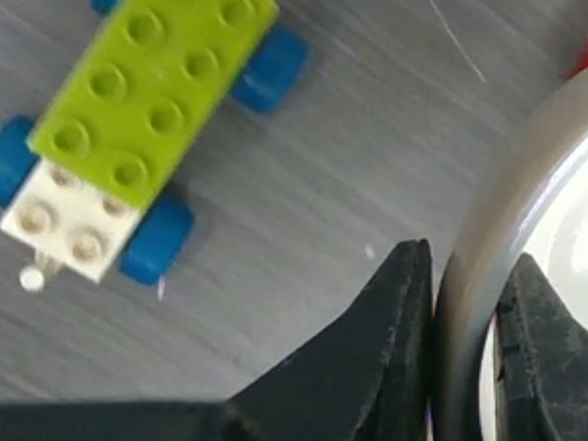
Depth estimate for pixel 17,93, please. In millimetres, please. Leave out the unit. 290
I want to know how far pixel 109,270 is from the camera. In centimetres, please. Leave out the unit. 30.1
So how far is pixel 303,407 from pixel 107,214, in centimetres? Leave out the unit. 19.3
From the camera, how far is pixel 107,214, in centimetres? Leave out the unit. 26.6
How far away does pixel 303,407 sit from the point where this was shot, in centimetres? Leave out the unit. 8.2
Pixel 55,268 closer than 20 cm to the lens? Nope.
